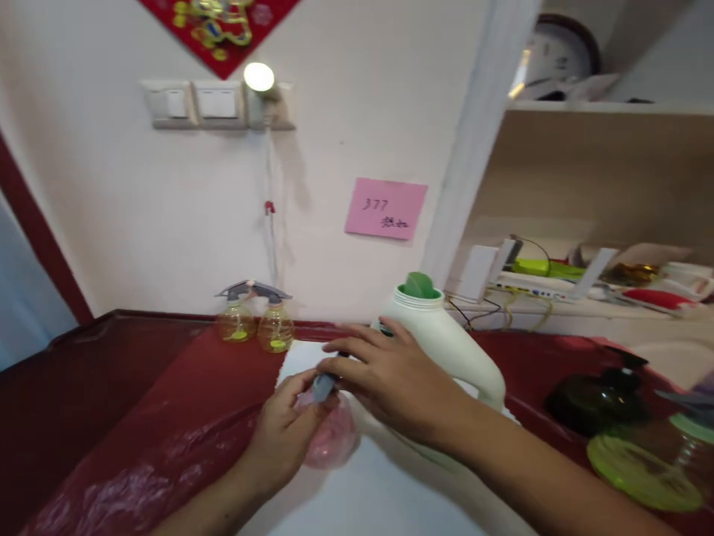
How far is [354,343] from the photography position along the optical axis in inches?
9.42

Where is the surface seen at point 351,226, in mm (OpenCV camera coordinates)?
(-14, -115, 491)

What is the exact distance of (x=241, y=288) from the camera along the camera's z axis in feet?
1.55

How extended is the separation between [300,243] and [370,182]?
0.693ft

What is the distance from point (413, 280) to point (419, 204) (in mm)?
272

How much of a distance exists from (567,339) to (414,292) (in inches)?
24.44

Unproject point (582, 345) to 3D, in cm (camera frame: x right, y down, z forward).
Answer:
(53.2, 24.7, 68.2)

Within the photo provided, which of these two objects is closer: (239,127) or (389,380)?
(389,380)

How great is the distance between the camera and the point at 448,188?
0.48m

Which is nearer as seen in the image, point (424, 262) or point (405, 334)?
point (405, 334)

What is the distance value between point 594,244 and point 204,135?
1.39 metres

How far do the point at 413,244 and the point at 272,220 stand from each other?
0.30 m

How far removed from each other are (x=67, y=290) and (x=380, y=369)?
0.78m

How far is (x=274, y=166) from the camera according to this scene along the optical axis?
0.42 meters

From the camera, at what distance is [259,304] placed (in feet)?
1.87

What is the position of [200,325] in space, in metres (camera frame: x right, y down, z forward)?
(-0.396, 0.193, 0.534)

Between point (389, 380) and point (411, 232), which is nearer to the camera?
point (389, 380)

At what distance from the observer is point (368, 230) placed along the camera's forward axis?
0.50 metres

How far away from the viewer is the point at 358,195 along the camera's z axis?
1.534 feet

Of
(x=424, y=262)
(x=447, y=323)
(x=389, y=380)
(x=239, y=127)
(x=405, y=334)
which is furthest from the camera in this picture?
(x=424, y=262)

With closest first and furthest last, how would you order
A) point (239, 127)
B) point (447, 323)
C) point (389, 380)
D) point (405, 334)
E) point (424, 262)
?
point (389, 380) → point (405, 334) → point (447, 323) → point (239, 127) → point (424, 262)

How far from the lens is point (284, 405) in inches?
9.24

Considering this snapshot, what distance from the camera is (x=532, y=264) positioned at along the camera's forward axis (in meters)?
0.94
